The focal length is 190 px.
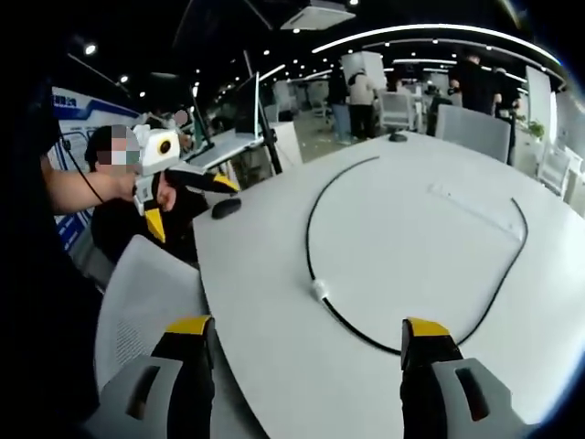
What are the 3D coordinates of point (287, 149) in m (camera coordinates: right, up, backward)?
(-0.135, 0.828, -1.940)

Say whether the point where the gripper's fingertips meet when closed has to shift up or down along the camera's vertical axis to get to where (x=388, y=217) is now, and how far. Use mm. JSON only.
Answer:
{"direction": "up", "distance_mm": 84}

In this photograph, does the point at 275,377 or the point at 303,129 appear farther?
the point at 303,129

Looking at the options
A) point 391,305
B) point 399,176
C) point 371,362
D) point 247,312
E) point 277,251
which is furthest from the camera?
point 399,176

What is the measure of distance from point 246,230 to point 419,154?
69.9 centimetres

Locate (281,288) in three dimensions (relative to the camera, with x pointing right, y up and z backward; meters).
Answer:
(-0.032, -0.101, -0.308)

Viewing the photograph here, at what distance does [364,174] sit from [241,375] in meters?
0.586

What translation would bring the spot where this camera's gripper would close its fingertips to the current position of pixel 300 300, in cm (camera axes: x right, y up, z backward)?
(-0.4, -5.0, -15.7)

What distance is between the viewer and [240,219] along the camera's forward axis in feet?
1.662

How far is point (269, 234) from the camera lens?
0.427 m

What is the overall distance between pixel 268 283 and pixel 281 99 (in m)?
5.228

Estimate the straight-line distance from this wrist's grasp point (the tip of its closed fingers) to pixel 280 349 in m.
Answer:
0.146

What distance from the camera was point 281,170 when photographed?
2.712 feet

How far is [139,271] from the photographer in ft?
0.813

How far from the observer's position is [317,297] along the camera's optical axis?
0.279 m

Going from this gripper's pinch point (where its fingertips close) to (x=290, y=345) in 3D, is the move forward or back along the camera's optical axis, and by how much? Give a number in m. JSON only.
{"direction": "forward", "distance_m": 0.101}

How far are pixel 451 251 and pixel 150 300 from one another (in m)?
0.530

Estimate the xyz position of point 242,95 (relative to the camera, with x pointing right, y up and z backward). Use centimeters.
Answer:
(-22.8, 52.2, -61.3)

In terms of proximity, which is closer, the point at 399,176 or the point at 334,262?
the point at 334,262

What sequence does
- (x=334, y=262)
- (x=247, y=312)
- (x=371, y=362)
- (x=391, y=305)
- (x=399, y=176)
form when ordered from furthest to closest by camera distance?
(x=399, y=176) → (x=334, y=262) → (x=247, y=312) → (x=391, y=305) → (x=371, y=362)

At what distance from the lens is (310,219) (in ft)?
1.421

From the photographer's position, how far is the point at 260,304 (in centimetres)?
29.0

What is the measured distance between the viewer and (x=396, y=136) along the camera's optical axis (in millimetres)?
776

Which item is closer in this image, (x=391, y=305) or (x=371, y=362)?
(x=371, y=362)

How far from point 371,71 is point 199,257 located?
3.535m

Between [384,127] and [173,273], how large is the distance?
117.14 inches

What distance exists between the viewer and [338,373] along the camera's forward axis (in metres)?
0.183
